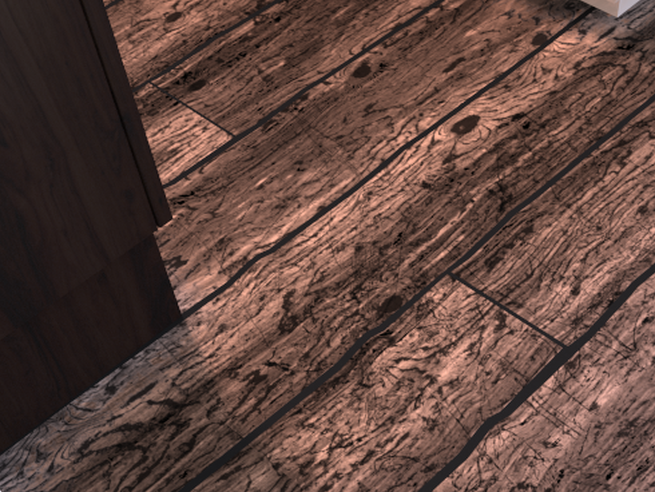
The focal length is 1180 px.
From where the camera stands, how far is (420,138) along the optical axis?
1.80 meters

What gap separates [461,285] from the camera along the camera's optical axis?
1.61 metres

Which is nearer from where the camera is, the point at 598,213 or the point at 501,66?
the point at 598,213

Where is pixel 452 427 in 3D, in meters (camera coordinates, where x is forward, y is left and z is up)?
(1.47, -0.16, -0.22)

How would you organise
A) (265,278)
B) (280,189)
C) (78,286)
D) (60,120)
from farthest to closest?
(280,189)
(265,278)
(78,286)
(60,120)

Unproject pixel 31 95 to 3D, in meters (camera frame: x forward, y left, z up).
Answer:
(1.15, 0.28, 0.14)

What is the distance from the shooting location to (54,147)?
1.22 meters

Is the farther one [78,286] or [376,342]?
[376,342]

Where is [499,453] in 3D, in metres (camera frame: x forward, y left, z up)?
(1.44, -0.21, -0.25)

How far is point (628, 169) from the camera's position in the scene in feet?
5.65

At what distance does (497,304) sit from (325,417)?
282mm

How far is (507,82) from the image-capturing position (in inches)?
73.5

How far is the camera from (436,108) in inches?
72.3

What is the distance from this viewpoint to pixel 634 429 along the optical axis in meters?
1.45

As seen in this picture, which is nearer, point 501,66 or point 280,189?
point 280,189

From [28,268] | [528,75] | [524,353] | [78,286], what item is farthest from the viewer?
[528,75]

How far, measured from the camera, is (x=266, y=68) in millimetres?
1929

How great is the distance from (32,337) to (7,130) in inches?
13.1

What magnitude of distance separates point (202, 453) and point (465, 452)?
1.06 ft

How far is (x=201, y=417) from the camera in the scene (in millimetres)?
1513

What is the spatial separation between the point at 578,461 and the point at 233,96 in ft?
2.68

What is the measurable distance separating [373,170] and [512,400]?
0.44m

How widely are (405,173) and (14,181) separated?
695mm
